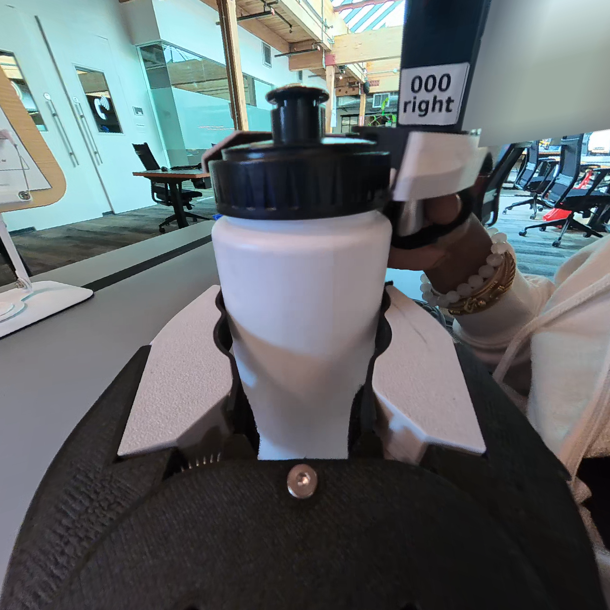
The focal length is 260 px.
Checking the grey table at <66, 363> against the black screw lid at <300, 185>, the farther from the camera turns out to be the grey table.
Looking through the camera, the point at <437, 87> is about 0.16 m away.
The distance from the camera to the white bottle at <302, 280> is 0.08 m.
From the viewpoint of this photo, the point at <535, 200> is 3.35 m away.
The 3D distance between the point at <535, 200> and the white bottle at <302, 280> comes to 4.65 m.
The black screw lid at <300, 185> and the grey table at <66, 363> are 0.37 m apart.
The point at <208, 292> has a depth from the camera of 0.12 m.
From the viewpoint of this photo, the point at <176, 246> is 0.68 m away.
